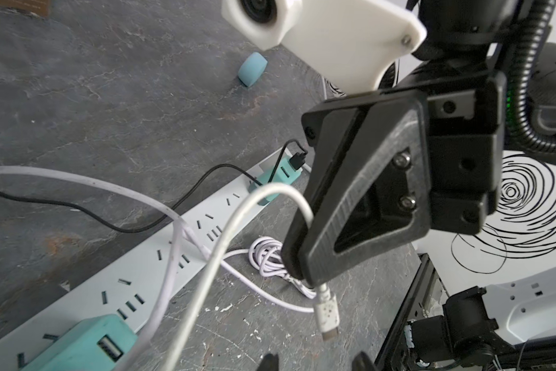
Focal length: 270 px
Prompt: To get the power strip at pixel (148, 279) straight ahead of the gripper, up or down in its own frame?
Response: It's down.

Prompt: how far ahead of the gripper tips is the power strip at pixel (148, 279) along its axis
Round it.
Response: Around 9 cm to go.

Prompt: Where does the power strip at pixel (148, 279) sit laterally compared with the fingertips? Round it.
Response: Probably 12 cm to the left.

